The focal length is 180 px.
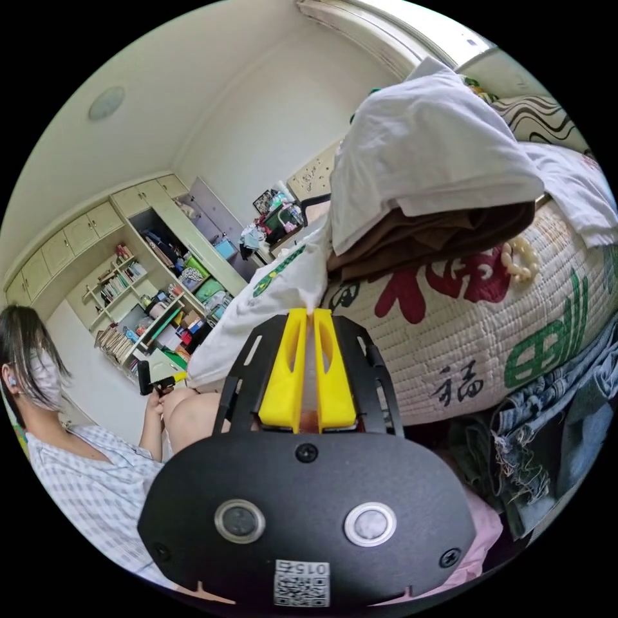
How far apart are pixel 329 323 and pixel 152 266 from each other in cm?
282.9

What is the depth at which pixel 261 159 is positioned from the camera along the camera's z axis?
6.162ft

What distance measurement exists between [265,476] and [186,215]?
3.35m

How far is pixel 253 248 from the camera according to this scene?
2.16 metres

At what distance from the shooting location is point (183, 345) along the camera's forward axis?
2108 millimetres

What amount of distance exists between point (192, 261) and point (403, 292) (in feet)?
9.03

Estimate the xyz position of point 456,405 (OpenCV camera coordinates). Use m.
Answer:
(0.180, 0.113, 0.164)

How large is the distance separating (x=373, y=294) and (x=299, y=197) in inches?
92.41

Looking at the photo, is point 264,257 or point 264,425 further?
point 264,257

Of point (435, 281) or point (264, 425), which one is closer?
point (264, 425)

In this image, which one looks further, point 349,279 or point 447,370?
point 349,279

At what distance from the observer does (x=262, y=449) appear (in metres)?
0.04

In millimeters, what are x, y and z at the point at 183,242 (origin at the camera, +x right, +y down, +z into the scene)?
(-1789, -1007, 2093)

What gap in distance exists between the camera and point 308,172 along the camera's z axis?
1.84 m

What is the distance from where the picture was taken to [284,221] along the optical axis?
79.46 inches

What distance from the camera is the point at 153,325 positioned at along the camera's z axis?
1603 mm

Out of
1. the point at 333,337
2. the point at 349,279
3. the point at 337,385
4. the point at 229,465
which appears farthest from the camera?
the point at 349,279

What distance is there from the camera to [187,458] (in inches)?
1.55

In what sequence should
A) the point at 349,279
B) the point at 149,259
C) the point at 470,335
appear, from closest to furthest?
the point at 470,335, the point at 349,279, the point at 149,259

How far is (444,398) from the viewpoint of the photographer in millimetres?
166

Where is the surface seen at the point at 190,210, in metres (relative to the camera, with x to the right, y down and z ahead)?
(-1.999, -1.719, 2.349)

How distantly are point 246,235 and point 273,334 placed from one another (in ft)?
7.80

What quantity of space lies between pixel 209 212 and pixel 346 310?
333.2cm
